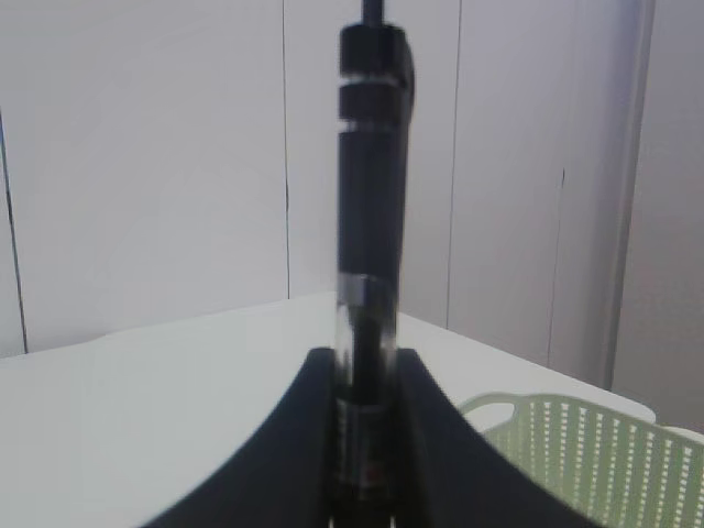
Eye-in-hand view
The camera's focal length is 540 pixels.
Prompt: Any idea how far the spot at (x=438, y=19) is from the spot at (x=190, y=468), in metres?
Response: Approximately 0.886 m.

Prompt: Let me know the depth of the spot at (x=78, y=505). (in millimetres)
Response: Approximately 411 mm.

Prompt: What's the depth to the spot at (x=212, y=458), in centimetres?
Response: Approximately 47.4 cm.

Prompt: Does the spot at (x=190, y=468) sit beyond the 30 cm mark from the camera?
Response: Yes.

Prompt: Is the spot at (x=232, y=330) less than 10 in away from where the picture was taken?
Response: No.

